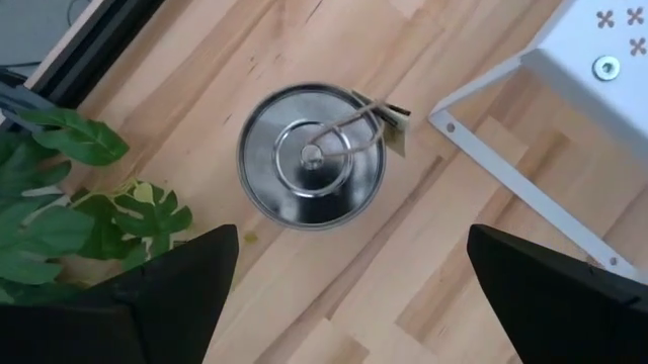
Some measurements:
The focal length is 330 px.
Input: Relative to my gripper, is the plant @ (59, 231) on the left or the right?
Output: left
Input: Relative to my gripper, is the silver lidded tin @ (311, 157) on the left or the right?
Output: left
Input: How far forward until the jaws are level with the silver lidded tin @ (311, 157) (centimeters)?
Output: 6.7
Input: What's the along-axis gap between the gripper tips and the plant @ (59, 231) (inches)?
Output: 1.5
